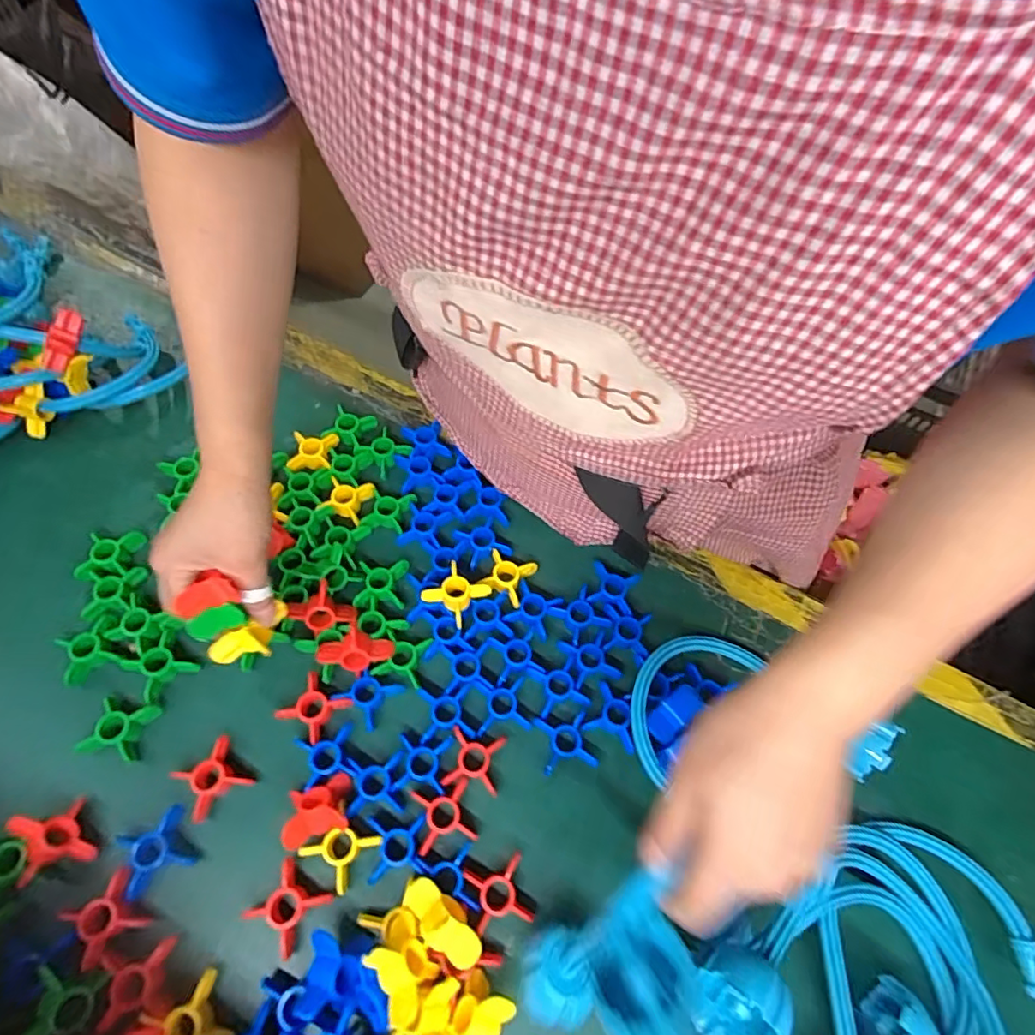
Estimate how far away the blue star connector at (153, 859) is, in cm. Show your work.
Edges: (125, 894), (200, 850)
Physical size ≈ 5.8 cm
Apparent size = √((200 − 125)² + (894 − 850)²) = 87 px
Focal length ≈ 570 px
Depth = focal length × physical size / apparent size = 570 × 5.8 / 87 = 38.0 cm
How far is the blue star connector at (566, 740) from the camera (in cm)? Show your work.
Edges: (539, 716), (551, 773)
Physical size ≈ 4.4 cm
Apparent size = √((551 − 539)² + (773 − 716)²) = 58 px
Depth = focal length × physical size / apparent size = 570 × 4.4 / 58 = 43.2 cm
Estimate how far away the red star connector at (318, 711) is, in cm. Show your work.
Edges: (316, 673), (276, 719)
Physical size ≈ 4.6 cm
Apparent size = √((316 − 276)² + (719 − 673)²) = 61 px
Depth = focal length × physical size / apparent size = 570 × 4.6 / 61 = 43.0 cm
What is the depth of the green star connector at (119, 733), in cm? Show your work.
Edges: (78, 749), (160, 706)
Physical size ≈ 6.7 cm
Apparent size = √((160 − 78)² + (749 − 706)²) = 93 px
Depth = focal length × physical size / apparent size = 570 × 6.7 / 93 = 41.1 cm
